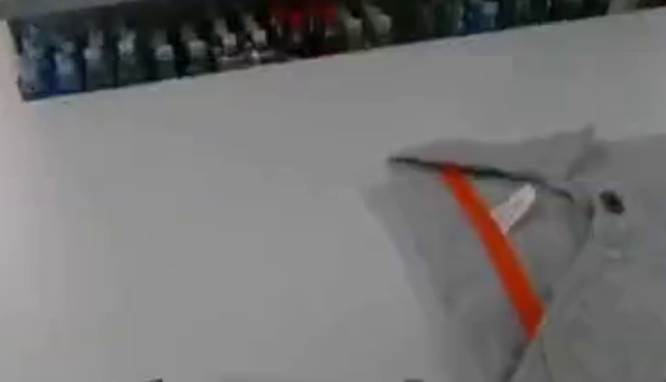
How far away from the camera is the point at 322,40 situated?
139.4 cm

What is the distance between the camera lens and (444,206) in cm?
38.5

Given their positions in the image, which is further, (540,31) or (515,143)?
(540,31)

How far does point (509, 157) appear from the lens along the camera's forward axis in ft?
1.384

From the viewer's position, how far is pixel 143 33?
1409mm

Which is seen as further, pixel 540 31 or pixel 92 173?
pixel 540 31

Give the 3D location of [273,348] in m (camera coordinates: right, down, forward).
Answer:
(-0.029, 0.076, 0.282)

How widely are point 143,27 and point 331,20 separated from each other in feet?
1.477

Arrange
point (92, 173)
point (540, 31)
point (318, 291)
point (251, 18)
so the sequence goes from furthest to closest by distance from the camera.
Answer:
point (251, 18), point (540, 31), point (92, 173), point (318, 291)

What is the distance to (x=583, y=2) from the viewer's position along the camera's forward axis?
1.561 meters

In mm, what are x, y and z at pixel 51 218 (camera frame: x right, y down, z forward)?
(-186, 18, 372)

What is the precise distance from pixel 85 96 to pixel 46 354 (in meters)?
0.327

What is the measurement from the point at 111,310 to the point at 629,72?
0.485 m

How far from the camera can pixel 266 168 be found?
0.426 meters

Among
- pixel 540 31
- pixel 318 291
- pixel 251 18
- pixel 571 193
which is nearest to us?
pixel 318 291

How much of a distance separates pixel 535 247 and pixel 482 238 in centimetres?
2.9

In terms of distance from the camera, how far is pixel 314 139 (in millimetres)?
463

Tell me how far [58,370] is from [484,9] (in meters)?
1.414

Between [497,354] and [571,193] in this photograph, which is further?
[571,193]

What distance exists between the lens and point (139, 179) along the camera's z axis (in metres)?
0.415

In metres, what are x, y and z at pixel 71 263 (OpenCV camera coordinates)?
(-0.155, 0.043, 0.333)

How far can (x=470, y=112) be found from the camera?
50.4 centimetres

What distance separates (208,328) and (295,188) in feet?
0.457
